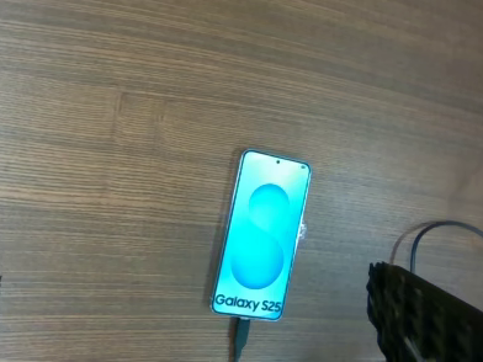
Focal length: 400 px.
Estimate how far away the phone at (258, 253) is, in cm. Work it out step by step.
True size ≈ 14.5 cm
Endpoints: (245, 317), (278, 157)
Size in the image = √((278 - 245)² + (317 - 157)²) = 163 px
Depth = focal length · true size / size in the image = 400 · 14.5 / 163 = 35.6 cm
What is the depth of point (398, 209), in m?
0.411
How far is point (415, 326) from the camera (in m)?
0.080
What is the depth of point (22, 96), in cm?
31.1
